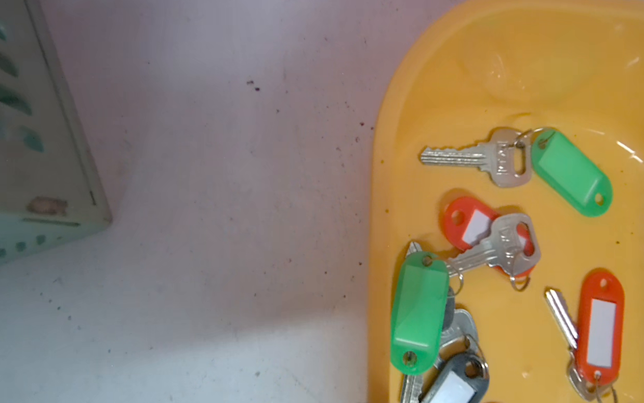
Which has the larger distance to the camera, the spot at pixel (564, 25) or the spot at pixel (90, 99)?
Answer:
The spot at pixel (90, 99).
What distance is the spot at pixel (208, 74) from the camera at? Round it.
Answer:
16 cm.
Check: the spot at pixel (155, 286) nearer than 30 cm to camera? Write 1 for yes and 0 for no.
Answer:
1
